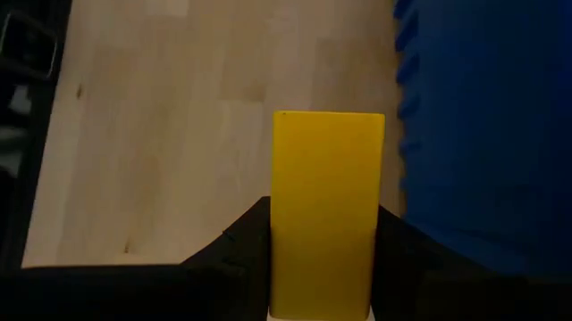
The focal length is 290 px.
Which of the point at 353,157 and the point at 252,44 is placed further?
the point at 252,44

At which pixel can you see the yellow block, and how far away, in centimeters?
(326,209), 8.2 centimeters

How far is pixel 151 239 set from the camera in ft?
0.851

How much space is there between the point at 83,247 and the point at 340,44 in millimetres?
302

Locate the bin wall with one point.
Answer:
(487, 134)

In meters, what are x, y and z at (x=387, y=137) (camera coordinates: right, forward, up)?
(0.089, 0.260, 0.021)

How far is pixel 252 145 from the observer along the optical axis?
264 mm

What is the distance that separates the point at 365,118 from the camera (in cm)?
8.0

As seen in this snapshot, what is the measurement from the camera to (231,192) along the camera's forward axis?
0.261 metres

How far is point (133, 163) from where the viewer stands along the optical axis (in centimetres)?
26.7

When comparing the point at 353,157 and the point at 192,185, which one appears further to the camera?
the point at 192,185

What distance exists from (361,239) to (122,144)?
25.9cm

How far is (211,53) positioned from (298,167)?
232 millimetres

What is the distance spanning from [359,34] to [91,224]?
304 mm

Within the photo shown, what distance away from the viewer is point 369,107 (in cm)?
26.4

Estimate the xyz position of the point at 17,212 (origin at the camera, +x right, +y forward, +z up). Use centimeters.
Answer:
(-25.1, 26.6, -4.8)

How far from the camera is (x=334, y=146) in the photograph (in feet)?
0.265

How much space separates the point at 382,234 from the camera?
0.079m
